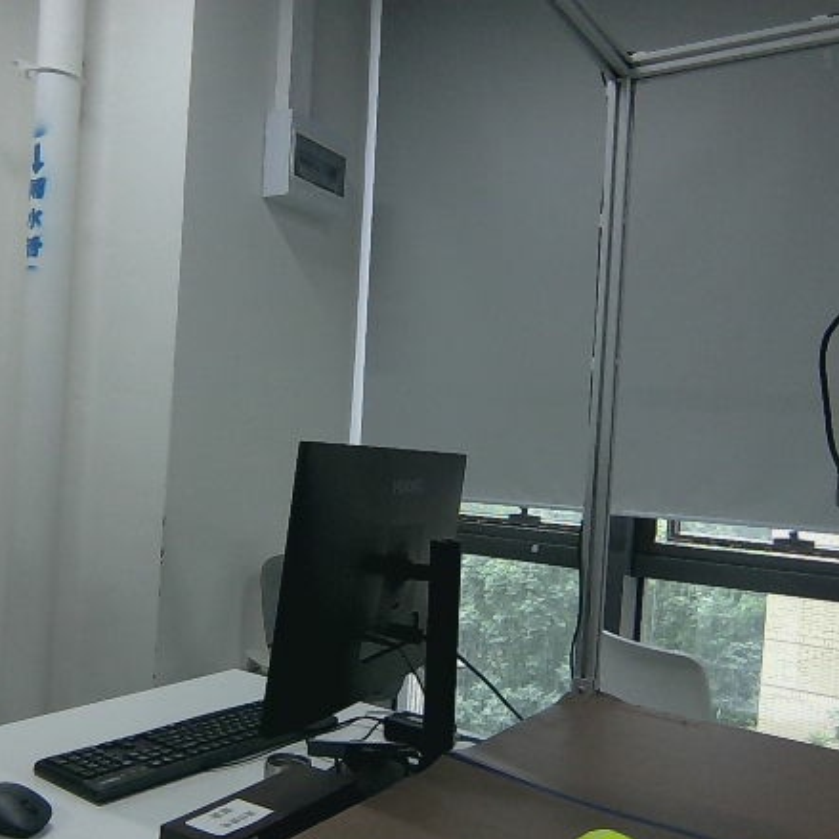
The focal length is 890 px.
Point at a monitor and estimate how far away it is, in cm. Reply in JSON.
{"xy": [369, 587], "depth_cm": 108.2}
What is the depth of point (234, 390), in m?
2.454
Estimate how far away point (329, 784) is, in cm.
98.9
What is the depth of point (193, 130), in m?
2.263
